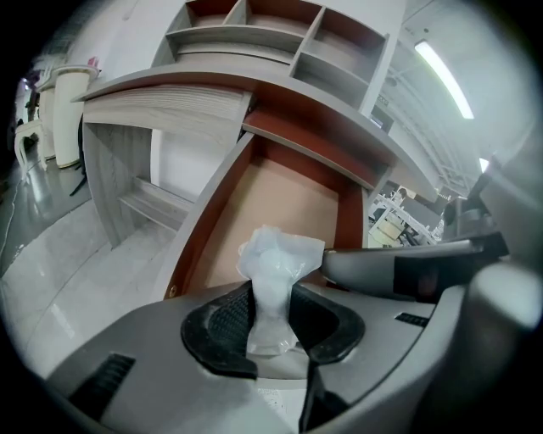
The z-distance from the camera to the desk drawer seen at (288, 204) is 8 in.
The estimated distance from pixel (213, 221) to the desk drawer seen at (288, 204) is 4 in.
Between pixel (226, 212) and pixel (308, 222), the one that comes first in depth is pixel (226, 212).
The estimated distance from pixel (235, 208) to pixel (183, 119) is 6 in.
Measured from the camera, the farther of pixel (235, 208) and pixel (213, 221) is pixel (235, 208).
From where the picture was taken, pixel (265, 179) is about 8 in away.
